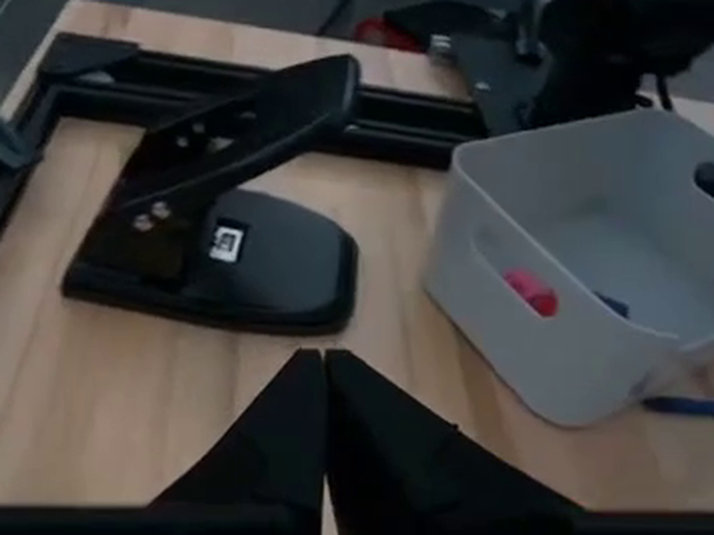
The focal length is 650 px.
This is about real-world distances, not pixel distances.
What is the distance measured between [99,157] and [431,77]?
1.001 feet

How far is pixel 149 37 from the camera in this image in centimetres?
52.2

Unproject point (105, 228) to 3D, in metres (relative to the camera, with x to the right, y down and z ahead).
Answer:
(-0.119, -0.019, 0.296)

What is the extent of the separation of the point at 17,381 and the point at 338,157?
26.6cm

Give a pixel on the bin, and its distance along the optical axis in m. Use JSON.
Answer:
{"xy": [634, 288], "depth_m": 0.427}

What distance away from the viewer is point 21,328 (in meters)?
0.291

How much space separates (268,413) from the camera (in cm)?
7.9

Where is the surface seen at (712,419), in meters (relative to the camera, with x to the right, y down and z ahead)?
(0.185, 0.080, 0.364)

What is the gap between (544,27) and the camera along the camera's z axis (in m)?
0.461

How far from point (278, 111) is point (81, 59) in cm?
22.5

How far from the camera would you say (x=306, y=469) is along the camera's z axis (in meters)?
0.066

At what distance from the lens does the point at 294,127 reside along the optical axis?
27.0cm

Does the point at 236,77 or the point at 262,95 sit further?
the point at 236,77

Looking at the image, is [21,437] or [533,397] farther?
[533,397]

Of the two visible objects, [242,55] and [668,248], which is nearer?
[668,248]

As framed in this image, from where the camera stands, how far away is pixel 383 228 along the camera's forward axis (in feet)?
1.360

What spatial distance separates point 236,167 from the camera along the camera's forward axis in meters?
0.267

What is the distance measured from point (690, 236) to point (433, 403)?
8.78 inches
